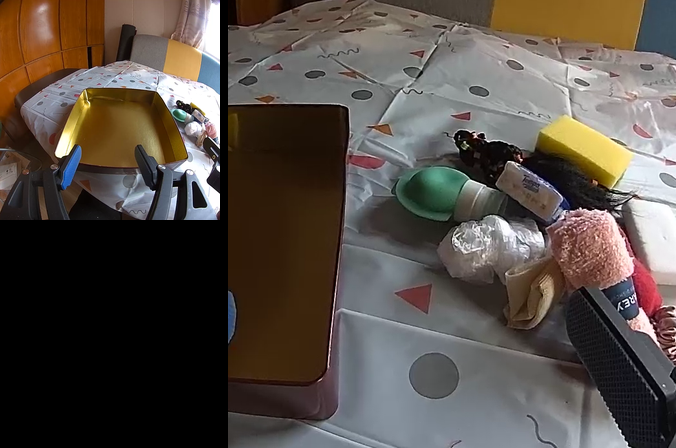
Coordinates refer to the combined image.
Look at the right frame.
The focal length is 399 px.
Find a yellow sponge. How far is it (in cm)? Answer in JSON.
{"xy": [582, 149], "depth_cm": 39.8}
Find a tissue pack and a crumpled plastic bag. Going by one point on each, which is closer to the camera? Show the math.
Tissue pack: pixel (532, 191), depth ≈ 29.1 cm
Crumpled plastic bag: pixel (487, 246), depth ≈ 26.3 cm
Compare the depths: 26.3 < 29.1
Closer: crumpled plastic bag
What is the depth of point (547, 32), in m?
0.913
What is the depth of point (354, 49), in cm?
64.3
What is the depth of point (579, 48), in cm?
83.1
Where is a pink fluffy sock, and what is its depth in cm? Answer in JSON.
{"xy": [588, 247], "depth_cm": 22.6}
